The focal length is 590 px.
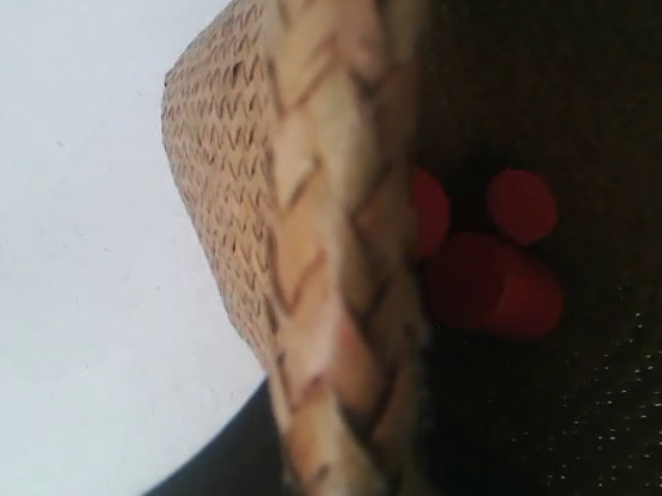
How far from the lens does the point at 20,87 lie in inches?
14.39

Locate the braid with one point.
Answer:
[338, 246]

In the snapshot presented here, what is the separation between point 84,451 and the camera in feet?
1.102

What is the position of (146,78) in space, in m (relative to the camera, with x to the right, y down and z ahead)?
(-0.121, -0.111, 0.381)

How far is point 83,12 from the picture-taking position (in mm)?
382

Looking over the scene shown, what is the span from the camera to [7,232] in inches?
13.73

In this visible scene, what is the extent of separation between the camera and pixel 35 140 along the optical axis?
361 millimetres

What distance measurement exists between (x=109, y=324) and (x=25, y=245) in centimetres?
6.8

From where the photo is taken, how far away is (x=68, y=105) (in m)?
0.369

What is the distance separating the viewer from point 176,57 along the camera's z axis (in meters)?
0.387

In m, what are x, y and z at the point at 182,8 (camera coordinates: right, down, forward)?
(-0.101, -0.163, 0.394)

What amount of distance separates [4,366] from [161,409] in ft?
0.292

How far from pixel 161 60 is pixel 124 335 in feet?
0.585

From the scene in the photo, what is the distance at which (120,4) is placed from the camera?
0.387m

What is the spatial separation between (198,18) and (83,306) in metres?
0.203
